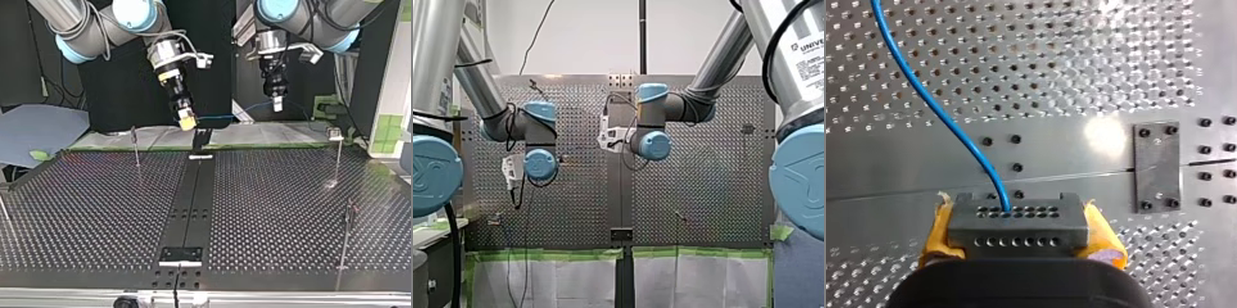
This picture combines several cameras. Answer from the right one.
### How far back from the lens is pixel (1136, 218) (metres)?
0.440 metres.

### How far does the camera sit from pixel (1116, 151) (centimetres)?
43.0 centimetres.

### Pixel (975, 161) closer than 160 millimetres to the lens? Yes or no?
No.

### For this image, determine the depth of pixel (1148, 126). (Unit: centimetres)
42.9 centimetres.

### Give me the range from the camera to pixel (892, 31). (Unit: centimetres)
38.3 centimetres.

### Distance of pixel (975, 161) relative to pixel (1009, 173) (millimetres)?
38 millimetres.

